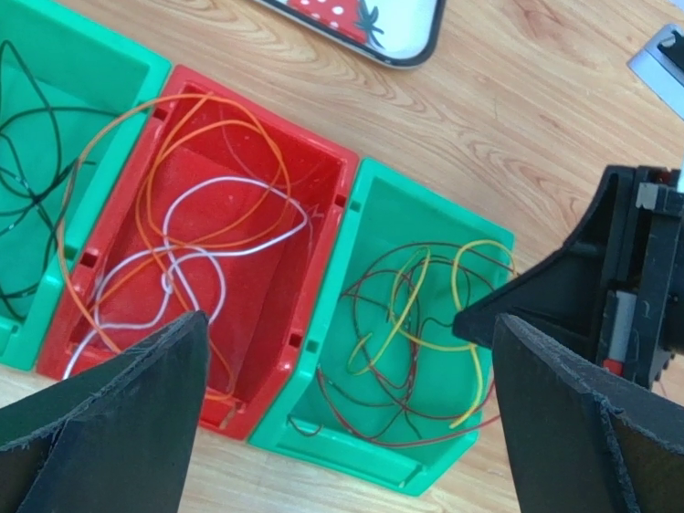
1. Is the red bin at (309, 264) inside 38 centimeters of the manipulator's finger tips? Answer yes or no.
Yes.
